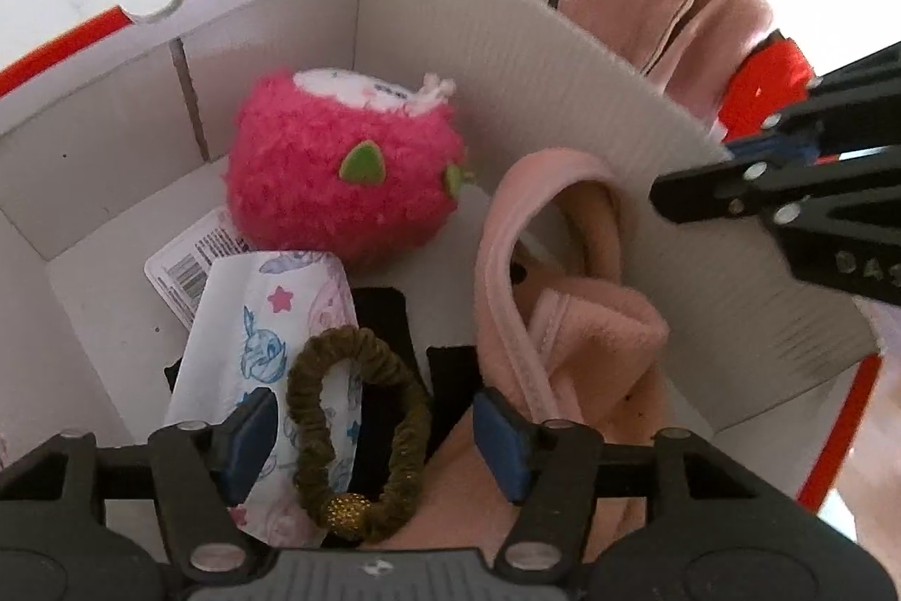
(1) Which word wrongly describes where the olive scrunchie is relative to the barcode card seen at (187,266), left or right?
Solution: left
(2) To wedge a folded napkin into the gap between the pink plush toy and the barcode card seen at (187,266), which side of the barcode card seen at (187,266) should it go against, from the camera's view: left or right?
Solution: right
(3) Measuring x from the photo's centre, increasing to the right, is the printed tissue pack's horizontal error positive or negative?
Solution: negative
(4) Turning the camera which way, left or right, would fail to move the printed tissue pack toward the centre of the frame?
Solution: right
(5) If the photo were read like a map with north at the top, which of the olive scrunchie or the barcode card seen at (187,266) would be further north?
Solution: the barcode card
